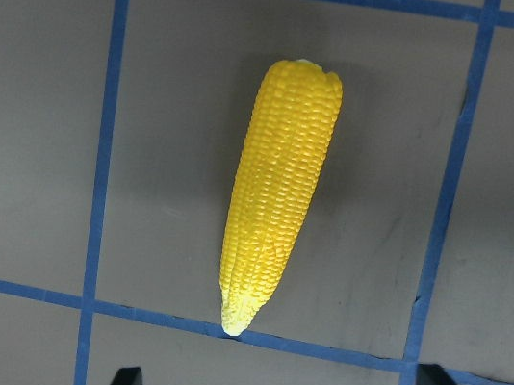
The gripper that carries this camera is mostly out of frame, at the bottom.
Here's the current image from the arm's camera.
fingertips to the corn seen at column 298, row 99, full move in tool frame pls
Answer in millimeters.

The TCP reaches the corn seen at column 298, row 99 after a tool-frame translation of 21 mm to the right, 113 mm up and 103 mm forward.

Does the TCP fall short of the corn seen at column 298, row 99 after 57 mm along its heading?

Yes.

